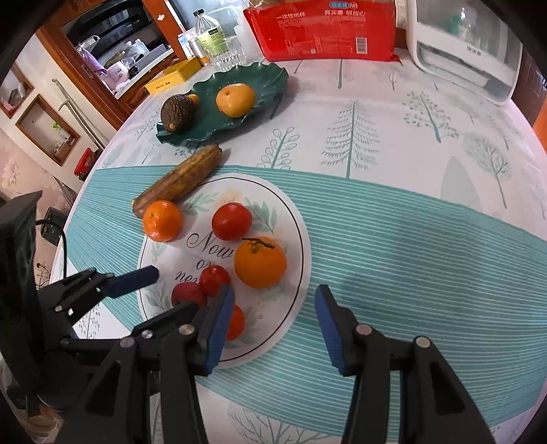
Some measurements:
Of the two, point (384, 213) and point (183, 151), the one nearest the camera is point (384, 213).
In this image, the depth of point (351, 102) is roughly 23.3 cm.
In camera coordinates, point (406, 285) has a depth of 14.0 cm.
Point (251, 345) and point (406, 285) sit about 13.5 cm from each other.
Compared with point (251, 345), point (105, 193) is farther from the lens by 16.3 cm.
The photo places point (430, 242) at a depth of 14.6 cm.
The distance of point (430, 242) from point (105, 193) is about 52.0 cm.
